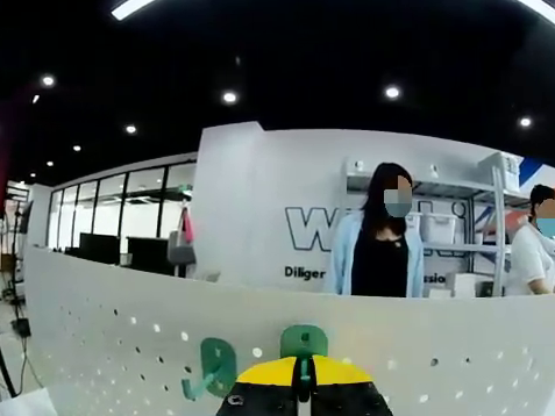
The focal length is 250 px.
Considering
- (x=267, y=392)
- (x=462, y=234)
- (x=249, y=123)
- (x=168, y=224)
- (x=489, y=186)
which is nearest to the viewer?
(x=267, y=392)

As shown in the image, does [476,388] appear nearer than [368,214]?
Yes

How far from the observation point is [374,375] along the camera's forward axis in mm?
105

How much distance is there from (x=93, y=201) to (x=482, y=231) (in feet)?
21.27

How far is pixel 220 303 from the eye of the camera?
0.442ft

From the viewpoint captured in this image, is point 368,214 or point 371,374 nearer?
point 371,374

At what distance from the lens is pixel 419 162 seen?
239.0 centimetres

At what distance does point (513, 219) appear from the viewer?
1760mm

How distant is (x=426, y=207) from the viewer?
2303 millimetres

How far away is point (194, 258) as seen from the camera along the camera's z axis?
2.54m

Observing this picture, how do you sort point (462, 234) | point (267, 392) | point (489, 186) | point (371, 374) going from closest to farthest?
point (267, 392) < point (371, 374) < point (489, 186) < point (462, 234)

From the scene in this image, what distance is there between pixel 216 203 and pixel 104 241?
144.9 centimetres

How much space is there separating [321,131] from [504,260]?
2.34 m

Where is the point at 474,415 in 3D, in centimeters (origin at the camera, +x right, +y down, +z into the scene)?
(12.9, 13.4, 7.7)

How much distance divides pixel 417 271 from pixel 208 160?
2445 mm

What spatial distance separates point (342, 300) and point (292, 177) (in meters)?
2.60

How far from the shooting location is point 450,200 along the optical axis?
2.24 m

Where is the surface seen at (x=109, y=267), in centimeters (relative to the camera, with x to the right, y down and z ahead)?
(-14.1, 4.3, 16.6)

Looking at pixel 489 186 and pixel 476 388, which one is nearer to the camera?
pixel 476 388

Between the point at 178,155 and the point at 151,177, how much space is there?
1.956ft

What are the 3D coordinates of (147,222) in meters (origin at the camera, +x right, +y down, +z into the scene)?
(-2.195, 0.173, 3.729)

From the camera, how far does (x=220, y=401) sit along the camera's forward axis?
0.12 metres

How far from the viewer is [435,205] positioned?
2281 millimetres
